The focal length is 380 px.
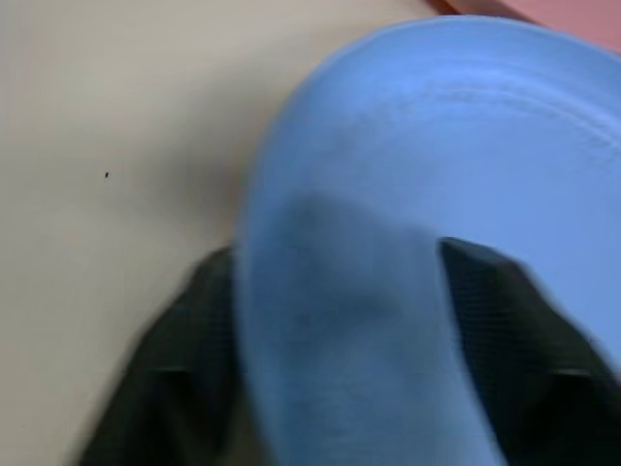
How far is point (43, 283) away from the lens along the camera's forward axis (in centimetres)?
10.3

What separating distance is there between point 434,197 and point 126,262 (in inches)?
3.86

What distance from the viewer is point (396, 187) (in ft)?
0.41

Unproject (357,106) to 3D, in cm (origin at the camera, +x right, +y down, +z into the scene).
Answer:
(1.7, -4.1, 12.4)

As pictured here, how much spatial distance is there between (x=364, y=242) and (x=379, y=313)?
21mm

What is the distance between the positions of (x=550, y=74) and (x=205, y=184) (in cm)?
13.7

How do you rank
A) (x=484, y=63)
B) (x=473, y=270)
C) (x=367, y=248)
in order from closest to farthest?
1. (x=473, y=270)
2. (x=367, y=248)
3. (x=484, y=63)

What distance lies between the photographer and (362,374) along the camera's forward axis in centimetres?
9.5

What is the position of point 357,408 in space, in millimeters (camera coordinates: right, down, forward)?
(13, 43, 92)

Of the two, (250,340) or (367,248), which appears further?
(367,248)

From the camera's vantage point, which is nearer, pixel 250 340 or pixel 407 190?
pixel 250 340

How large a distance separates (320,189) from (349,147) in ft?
0.06

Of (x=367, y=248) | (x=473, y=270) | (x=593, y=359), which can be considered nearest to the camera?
(x=593, y=359)

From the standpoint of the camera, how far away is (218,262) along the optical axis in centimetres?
7.9

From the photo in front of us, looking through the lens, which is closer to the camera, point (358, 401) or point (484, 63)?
point (358, 401)

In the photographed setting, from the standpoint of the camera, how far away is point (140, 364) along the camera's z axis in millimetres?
63

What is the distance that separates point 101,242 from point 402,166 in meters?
0.10

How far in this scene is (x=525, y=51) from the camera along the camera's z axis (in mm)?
141

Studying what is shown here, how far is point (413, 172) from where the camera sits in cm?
12.8

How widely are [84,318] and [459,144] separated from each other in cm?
13.3

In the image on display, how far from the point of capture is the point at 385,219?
11.7 centimetres

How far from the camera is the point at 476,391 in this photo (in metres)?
0.08

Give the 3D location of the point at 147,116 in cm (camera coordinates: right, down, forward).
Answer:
(-5.4, -4.0, 13.2)
